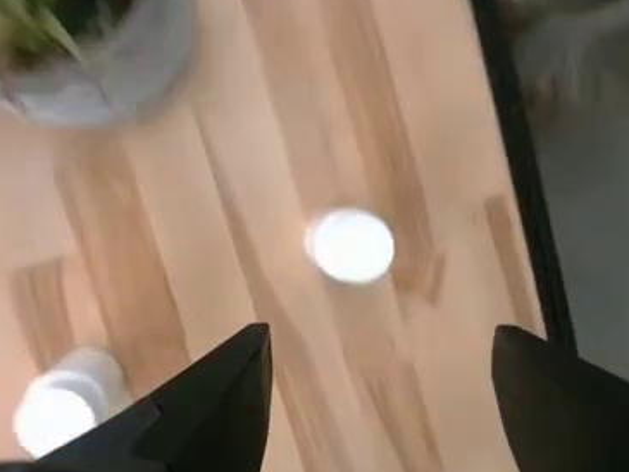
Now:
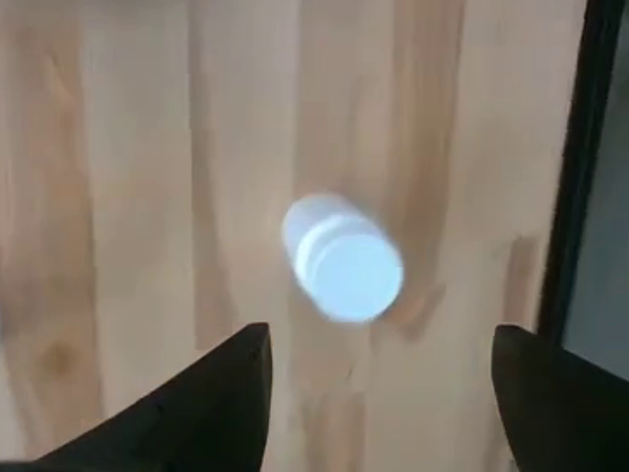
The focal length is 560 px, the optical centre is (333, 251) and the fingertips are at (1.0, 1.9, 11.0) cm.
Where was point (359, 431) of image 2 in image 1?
[419, 396]
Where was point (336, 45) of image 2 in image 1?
[302, 105]
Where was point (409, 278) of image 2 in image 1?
[414, 255]
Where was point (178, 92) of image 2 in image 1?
[203, 172]
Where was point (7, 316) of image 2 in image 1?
[126, 368]
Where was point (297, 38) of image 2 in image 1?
[273, 109]
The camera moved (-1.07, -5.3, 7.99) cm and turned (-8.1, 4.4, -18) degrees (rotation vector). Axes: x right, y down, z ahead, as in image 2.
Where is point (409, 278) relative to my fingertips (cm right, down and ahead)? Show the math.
In image 1: (414, 255)
Lens distortion: small
With the camera's turn undone = (414, 255) rotated by (8.1, -4.4, 18) degrees = (379, 195)
Parallax in y = 195 − 278 = -83 px
Pixels from centre = 195 − 251 = -56 px
Depth = (focal length × move down − pixels from centre × move ahead) ÷ parallax = (560 × (-5.3) − (-56) × 7.99) ÷ (-83) = (-2968 − (-447.44)) ÷ (-83) = -2520.56 ÷ (-83) = 30.4 cm
Right of the camera = (x − centre x) × depth ÷ focal length = (409 − 333) × 30.4 ÷ 560 = 4.1 cm
Down from the camera = (y − centre y) × depth ÷ focal length = (278 − 251) × 30.4 ÷ 560 = 1.5 cm
From the fingertips = (right, down, depth) − fingertips = (4.1, 1.5, 30.4) − (1.0, 1.9, 11.0) = (3.1, -0.4, 19.4) cm
Is that point where the fingertips would close? no
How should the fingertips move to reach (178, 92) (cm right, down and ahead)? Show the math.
In image 1: (203, 172)
Lens distortion: small
With the camera's turn undone = (203, 172) rotated by (8.1, -4.4, 18) degrees = (197, 42)
Parallax in y = 42 − 92 = -50 px
Pixels from centre = 42 − 251 = -209 px
Depth = (focal length × move down − pixels from centre × move ahead) ÷ parallax = (560 × (-5.3) − (-209) × 7.99) ÷ (-50) = (-2968 − (-1669.91)) ÷ (-50) = -1298.09 ÷ (-50) = 26.0 cm
Right of the camera = (x − centre x) × depth ÷ focal length = (178 − 333) × 26.0 ÷ 560 = -7.2 cm
Down from the camera = (y − centre y) × depth ÷ focal length = (92 − 251) × 26.0 ÷ 560 = -7.4 cm
From the fingertips = (right, down, depth) − fingertips = (-7.2, -7.4, 26.0) − (1.0, 1.9, 11.0) = (-8.2, -9.3, 15.0) cm
Is that point where the fingertips would close? no
